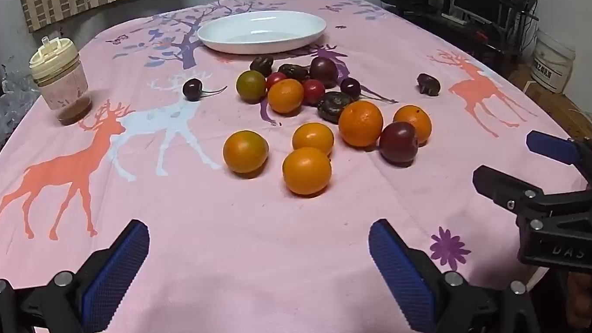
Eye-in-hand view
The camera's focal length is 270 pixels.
For my lab report, what is the width of the green tomato at pixel (251, 84)? Answer in centimetres. Roughly is fine. Just the number. 4
For the jar at pixel (57, 72) and the white oval dish at pixel (258, 31), which is farther from the camera? white oval dish
For this image, determine the depth of the green tomato at pixel (251, 84). Answer in centimetres. Roughly is fine. Just the number. 32
Please estimate how far the white oval dish at pixel (258, 31) lies from the green tomato at pixel (251, 84). Answer in centimetres. Roughly is fine. Just the number. 29
